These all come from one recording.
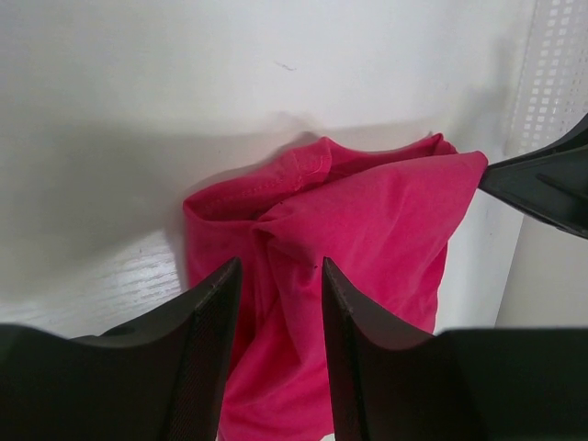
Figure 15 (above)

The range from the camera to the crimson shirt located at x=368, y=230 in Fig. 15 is 18.9cm.
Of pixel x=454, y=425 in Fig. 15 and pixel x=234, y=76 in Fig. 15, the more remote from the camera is pixel x=234, y=76 in Fig. 15.
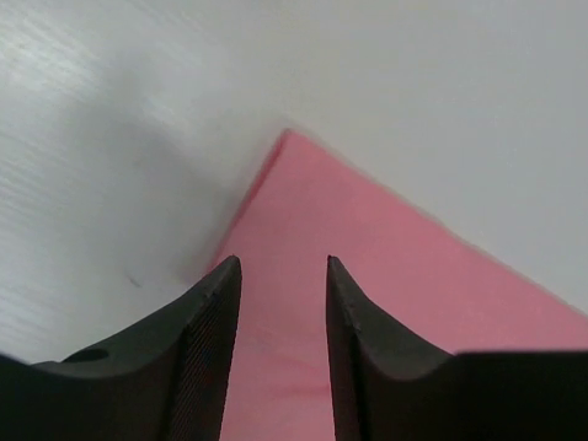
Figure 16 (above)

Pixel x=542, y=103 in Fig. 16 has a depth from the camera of 30.9cm.
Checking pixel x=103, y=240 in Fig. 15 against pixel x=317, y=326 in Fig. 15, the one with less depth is pixel x=103, y=240 in Fig. 15.
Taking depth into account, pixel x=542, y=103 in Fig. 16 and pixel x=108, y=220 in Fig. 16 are 27.4cm apart.
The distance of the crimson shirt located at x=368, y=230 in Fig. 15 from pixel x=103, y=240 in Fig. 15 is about 12.3cm.
